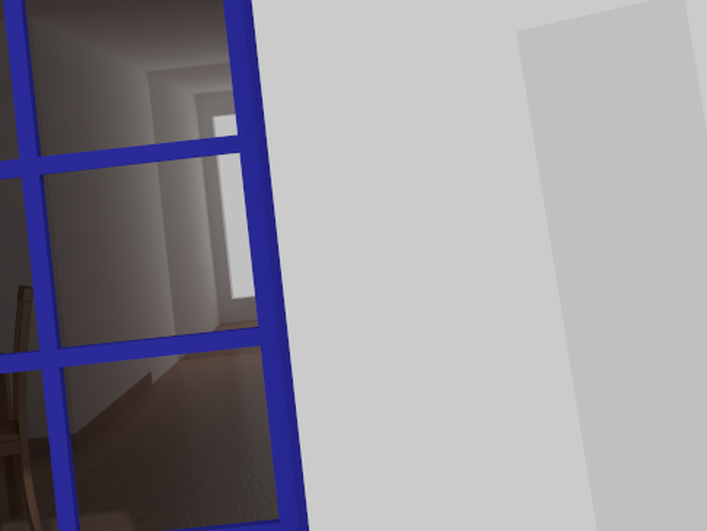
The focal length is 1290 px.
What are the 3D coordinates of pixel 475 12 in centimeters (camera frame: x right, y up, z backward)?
(20, 42, -213)

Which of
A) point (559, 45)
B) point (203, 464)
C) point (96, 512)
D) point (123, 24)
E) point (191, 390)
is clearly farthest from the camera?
point (191, 390)

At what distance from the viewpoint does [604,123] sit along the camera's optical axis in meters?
2.14

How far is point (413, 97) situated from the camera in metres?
2.14

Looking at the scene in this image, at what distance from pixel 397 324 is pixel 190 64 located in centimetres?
898

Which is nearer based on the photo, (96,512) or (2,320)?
(96,512)

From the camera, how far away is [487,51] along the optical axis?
2131mm

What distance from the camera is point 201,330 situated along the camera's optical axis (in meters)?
12.7

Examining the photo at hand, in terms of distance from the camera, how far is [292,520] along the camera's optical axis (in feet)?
7.45

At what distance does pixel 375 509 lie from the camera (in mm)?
2184

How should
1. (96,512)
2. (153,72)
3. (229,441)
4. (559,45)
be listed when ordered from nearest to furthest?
(559,45), (96,512), (229,441), (153,72)

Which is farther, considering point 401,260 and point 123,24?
point 123,24

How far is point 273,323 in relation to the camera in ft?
7.39

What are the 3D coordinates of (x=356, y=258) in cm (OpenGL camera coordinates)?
(0, 1, -216)

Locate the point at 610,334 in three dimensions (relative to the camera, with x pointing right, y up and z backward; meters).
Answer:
(0.42, -0.11, -2.16)

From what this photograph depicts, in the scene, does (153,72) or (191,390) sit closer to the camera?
(191,390)

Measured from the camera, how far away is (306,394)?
7.13 ft

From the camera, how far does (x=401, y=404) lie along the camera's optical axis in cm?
217

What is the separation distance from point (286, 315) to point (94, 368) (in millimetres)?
6119

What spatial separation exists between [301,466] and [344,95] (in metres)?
0.64

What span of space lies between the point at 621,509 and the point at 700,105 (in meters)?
0.68

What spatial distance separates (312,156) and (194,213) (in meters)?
11.0

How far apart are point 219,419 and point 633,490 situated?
5999mm
